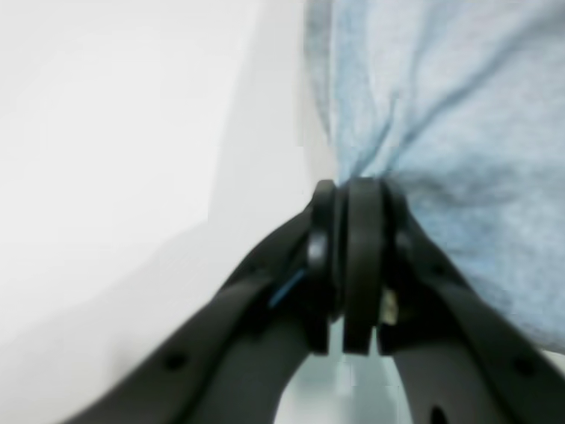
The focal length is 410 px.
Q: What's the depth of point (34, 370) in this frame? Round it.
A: Looks like 14 cm.
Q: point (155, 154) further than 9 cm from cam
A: yes
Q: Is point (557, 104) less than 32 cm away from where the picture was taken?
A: yes
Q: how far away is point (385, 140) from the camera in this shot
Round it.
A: 14 cm, roughly.
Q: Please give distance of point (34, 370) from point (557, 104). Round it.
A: The distance is about 22 cm.
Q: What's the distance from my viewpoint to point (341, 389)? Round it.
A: It's 16 cm away.
